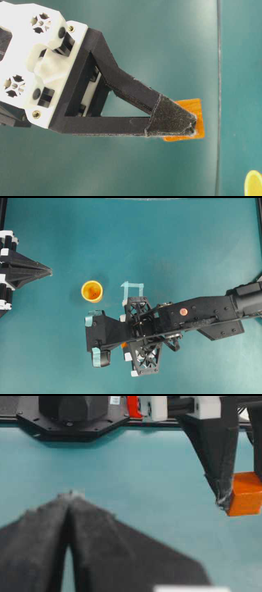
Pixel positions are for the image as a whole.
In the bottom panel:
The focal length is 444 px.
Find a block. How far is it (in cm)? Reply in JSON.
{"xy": [245, 493], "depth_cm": 31.7}
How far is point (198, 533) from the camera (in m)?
0.57
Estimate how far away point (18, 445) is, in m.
0.74
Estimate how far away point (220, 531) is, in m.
0.58
